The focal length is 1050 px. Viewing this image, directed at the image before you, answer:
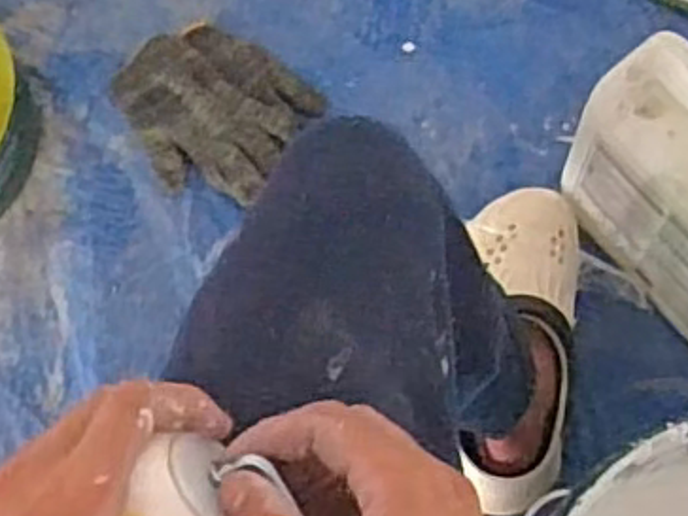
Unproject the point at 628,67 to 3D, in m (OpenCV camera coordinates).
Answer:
(0.203, -0.135, 0.732)

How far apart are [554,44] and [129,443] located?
753 mm

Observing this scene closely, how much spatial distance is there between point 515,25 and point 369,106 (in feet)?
0.53

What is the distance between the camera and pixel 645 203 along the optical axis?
775 millimetres

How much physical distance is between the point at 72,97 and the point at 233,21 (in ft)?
0.56

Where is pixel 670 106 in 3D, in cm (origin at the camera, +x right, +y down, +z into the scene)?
(22.9, -10.6, 71.9)

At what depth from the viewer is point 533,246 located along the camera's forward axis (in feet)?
2.88

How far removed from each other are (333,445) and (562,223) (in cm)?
58.1

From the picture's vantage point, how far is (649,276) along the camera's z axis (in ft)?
2.81

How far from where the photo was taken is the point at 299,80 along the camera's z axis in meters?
0.98

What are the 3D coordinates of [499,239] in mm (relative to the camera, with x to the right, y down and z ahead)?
(134, -16, 883)

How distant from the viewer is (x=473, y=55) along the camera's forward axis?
0.99 metres

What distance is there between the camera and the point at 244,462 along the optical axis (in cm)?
36.0

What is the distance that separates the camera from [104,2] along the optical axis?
104.6cm

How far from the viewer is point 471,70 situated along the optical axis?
988 mm

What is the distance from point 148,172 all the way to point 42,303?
150 mm

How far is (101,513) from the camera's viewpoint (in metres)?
0.33

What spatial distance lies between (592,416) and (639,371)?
0.06 m
